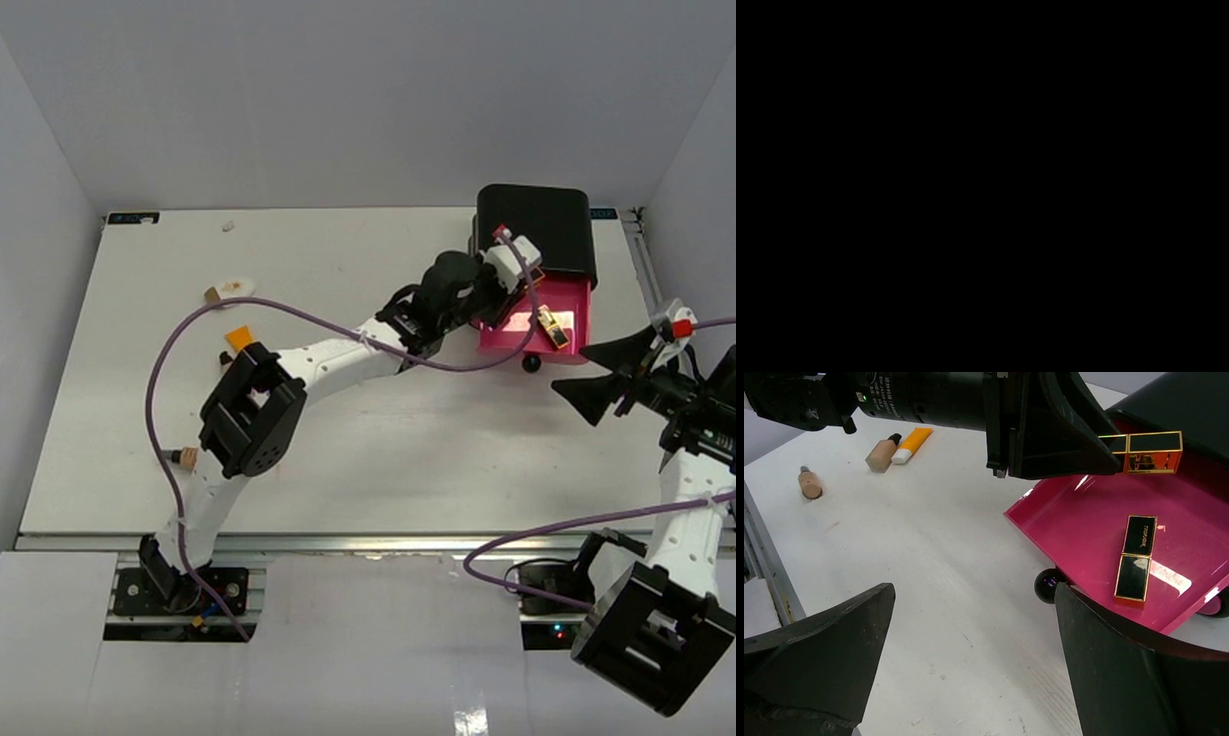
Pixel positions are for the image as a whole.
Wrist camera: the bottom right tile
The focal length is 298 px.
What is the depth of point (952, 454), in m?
0.588
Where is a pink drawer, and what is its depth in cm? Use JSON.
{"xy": [1077, 524], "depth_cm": 28.4}
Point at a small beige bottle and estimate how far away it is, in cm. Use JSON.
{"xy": [882, 452], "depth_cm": 59.2}
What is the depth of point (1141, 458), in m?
0.228
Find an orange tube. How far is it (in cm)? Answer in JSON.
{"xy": [912, 444], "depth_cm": 61.1}
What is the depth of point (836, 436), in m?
0.727
